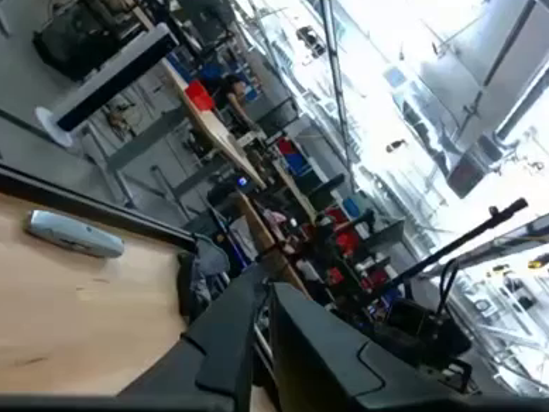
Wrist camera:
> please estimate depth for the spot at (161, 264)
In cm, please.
65.8
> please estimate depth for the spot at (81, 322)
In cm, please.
38.3
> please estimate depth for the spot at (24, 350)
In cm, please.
30.0
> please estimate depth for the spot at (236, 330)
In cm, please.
7.6
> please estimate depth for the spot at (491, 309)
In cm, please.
440.4
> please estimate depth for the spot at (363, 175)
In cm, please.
449.8
